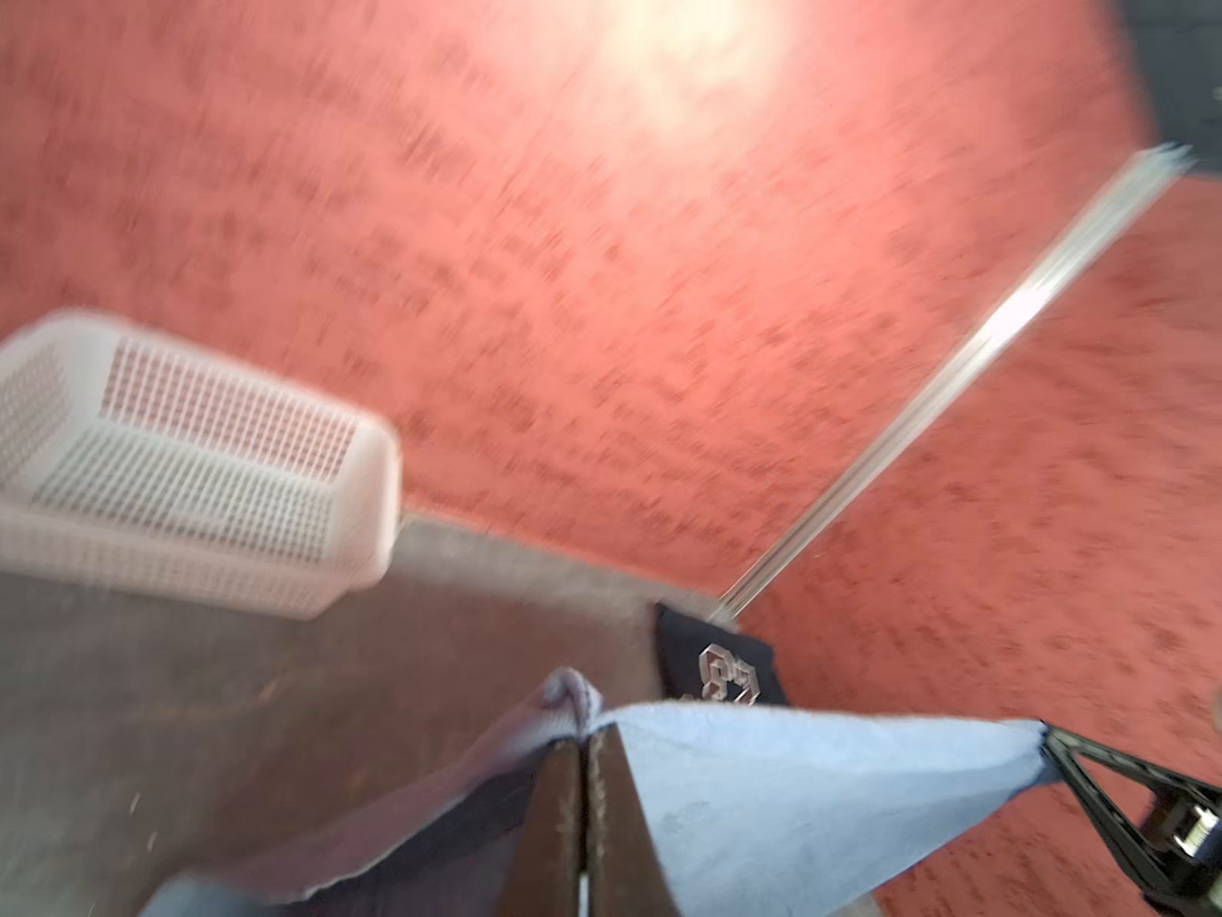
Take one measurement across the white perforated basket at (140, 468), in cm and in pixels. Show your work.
Actual span ≈ 26.1 cm
Edges: (121, 590), (165, 335)
Span in pixels = √((165 − 121)² + (590 − 335)²) = 259 px
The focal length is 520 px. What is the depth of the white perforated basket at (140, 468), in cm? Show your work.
Distance = focal length × actual span ÷ span in pixels = 520 × 26.1 ÷ 259 = 52.4 cm
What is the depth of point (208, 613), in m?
0.498
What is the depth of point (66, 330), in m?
0.514
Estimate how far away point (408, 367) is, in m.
0.657
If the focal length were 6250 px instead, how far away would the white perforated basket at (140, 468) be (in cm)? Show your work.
Distance = focal length × actual span ÷ span in pixels = 6250 × 26.1 ÷ 259 = 629.8 cm
